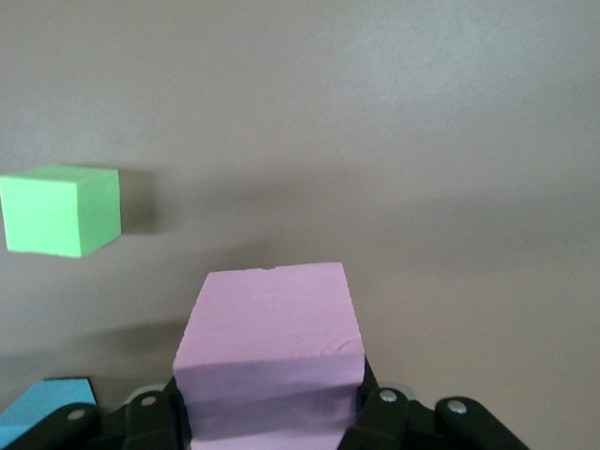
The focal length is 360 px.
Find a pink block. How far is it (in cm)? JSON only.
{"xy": [269, 365], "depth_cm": 11.0}
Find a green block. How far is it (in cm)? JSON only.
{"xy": [61, 210], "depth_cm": 26.9}
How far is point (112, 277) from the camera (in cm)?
34.5
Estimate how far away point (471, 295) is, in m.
0.327
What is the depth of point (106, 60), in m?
0.292
